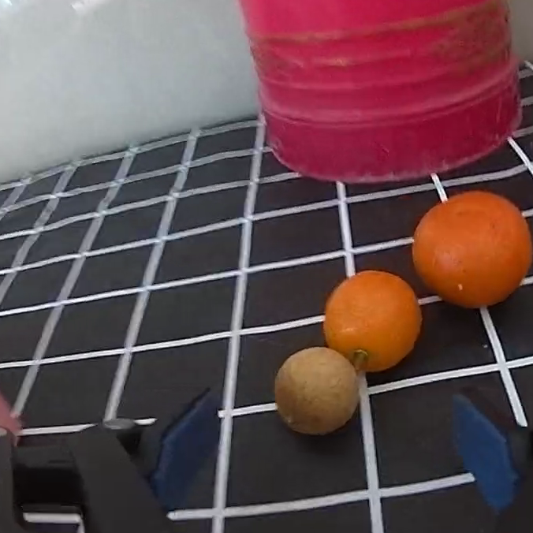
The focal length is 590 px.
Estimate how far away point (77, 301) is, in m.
0.253
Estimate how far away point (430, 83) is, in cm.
25.8
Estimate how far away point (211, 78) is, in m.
0.392
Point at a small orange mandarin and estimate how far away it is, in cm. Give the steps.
Position in the image: (471, 246)
Edges: (420, 277), (527, 224)
Apparent span = sqrt((527 - 420)^2 + (277 - 224)^2) = 119 px
Actual span: about 4.0 cm
Depth = focal length * actual span / apparent span = 590 * 4.0 / 119 = 19.8 cm
